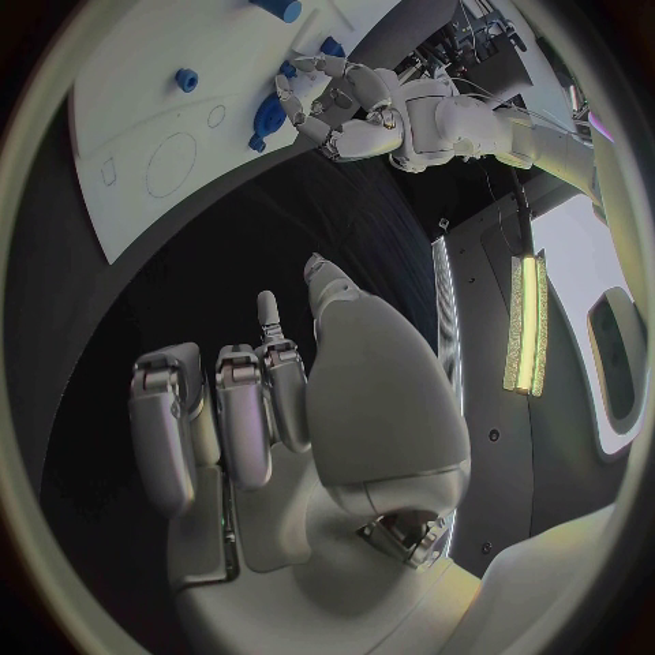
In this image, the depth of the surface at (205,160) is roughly 7 inches.
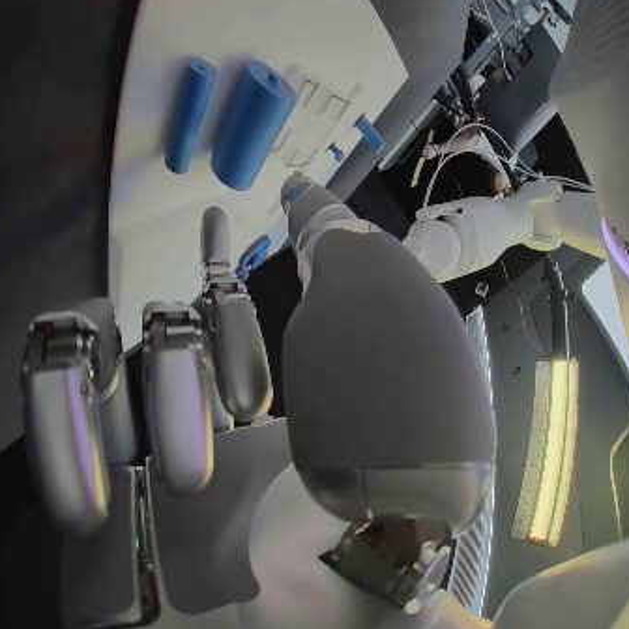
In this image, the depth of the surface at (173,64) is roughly 3 inches.
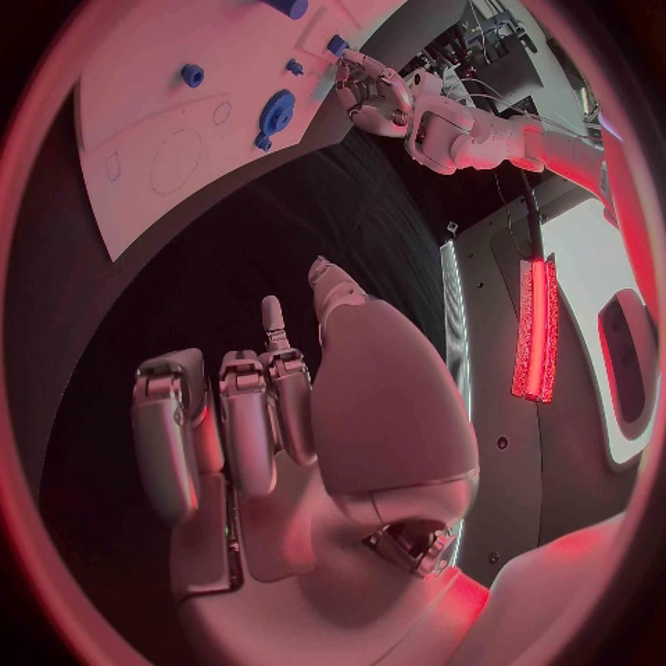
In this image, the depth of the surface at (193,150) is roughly 5 inches.
